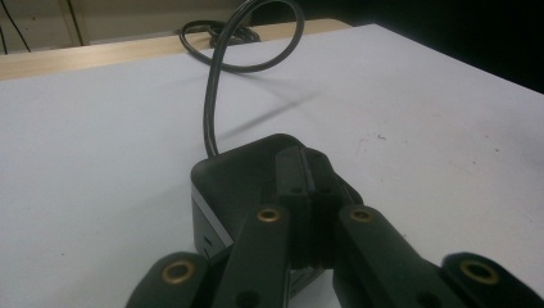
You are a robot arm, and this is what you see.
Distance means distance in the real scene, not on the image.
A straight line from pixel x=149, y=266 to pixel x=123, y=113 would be 5 in long.
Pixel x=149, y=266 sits 5 in from the camera.
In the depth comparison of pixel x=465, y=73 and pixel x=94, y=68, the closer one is pixel x=94, y=68.
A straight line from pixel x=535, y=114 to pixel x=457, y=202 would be 10 in long.
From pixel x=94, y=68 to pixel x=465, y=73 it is 20 in.
